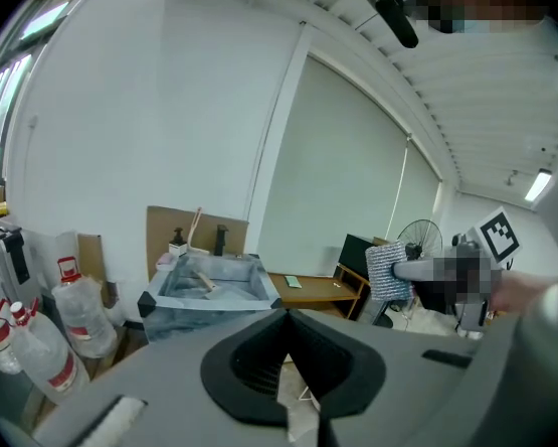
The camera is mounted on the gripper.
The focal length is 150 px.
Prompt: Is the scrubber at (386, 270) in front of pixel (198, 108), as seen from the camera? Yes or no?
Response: yes

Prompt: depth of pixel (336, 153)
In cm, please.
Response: 133.9 cm

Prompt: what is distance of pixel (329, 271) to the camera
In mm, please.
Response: 1601 mm

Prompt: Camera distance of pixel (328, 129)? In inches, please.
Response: 49.9 in

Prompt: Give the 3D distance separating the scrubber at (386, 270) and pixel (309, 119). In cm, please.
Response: 141.4 cm

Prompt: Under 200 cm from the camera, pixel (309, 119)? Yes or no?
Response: yes

